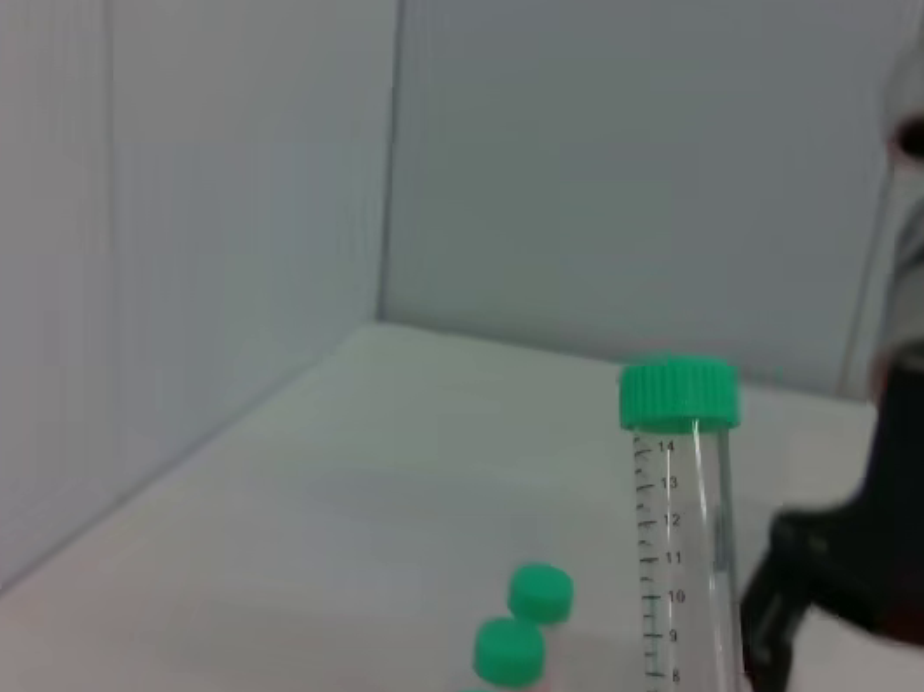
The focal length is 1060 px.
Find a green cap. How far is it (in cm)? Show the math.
Position in the image: (539, 598)
Edges: (509, 587), (572, 600)
Size in the image = √((572 − 509)² + (600 − 587)²) = 64 px
Real size ≈ 2.0 cm
Distance from the camera = focal length × real size / size in the image = 1060 × 2.0 / 64 = 33.1 cm
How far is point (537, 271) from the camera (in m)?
0.857
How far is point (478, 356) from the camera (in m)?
0.847
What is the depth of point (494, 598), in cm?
52.7
